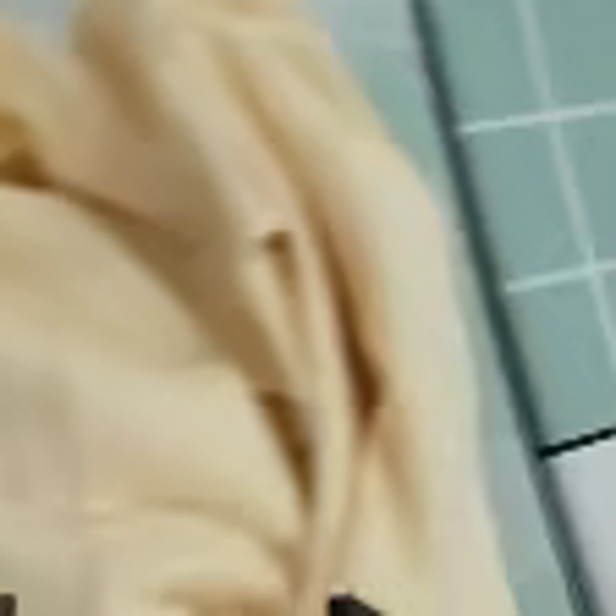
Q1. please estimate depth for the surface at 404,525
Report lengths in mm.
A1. About 350 millimeters.

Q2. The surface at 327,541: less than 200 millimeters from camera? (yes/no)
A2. No.

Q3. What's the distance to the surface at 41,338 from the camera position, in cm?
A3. About 31.5 centimeters.

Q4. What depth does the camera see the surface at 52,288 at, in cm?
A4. About 32.8 centimeters.

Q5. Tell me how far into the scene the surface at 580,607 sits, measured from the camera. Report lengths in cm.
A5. About 38.7 centimeters.

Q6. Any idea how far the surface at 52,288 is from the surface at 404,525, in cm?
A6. About 11.6 centimeters.

